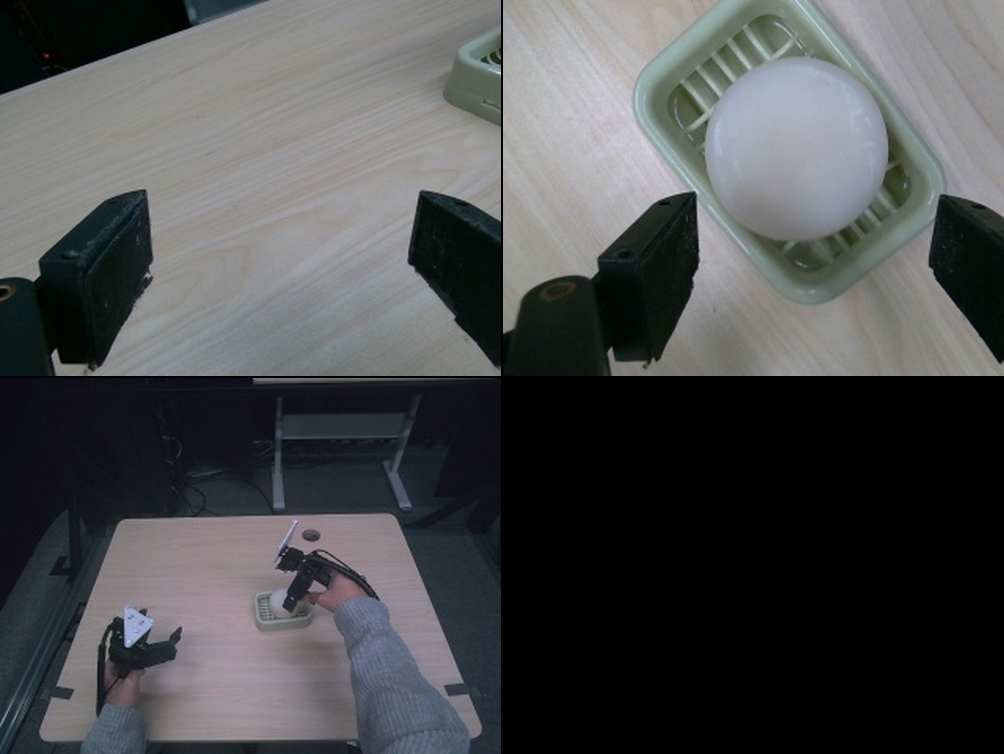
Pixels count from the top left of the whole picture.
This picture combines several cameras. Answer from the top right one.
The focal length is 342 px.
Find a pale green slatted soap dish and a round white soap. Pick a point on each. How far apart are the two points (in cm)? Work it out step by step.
Pale green slatted soap dish: pixel (654, 83), depth ≈ 13.5 cm
Round white soap: pixel (798, 148), depth ≈ 11.4 cm
Difference in the image plane ≈ 6.3 cm
Depth difference = 13.5 - 11.4 = 2.1 cm
Total distance = sqrt(difference in the image plane^2 + depth difference^2) = sqrt(6.3^2 + 2.1^2) = 6.6 cm
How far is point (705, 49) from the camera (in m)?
0.135
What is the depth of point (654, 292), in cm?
7.0
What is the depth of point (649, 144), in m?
0.169
